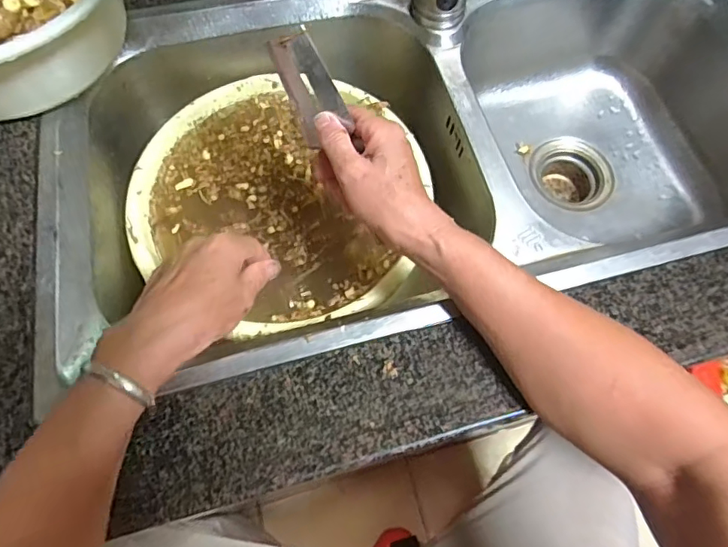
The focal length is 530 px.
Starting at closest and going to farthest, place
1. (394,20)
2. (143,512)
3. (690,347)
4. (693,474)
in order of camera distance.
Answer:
(693,474), (143,512), (690,347), (394,20)

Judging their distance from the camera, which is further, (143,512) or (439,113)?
(439,113)

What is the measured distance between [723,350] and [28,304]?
20.74 inches

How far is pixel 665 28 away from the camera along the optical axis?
0.614 m

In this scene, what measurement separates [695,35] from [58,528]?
751 mm

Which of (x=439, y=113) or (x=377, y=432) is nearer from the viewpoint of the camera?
(x=377, y=432)

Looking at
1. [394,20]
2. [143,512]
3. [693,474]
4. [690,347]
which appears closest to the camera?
[693,474]

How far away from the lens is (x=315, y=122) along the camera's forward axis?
406mm

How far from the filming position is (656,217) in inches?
25.25

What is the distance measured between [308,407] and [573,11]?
0.559 metres

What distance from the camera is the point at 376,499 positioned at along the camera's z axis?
3.627ft

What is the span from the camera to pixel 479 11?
1.854 ft

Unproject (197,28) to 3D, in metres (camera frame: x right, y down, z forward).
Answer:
(-0.178, -0.262, 0.539)

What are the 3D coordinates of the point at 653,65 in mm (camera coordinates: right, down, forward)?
(374, -270, 646)

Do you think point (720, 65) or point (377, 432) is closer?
point (377, 432)

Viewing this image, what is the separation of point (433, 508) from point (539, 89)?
80.9 cm

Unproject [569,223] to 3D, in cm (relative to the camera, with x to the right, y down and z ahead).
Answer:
(25.3, -6.3, 64.2)

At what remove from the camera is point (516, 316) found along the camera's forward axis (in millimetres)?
363

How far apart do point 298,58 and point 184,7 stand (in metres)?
0.224

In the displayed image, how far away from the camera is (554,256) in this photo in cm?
47.1

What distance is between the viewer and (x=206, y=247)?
40.1 cm

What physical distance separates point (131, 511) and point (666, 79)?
72.0cm

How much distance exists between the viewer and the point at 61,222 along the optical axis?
0.446 meters
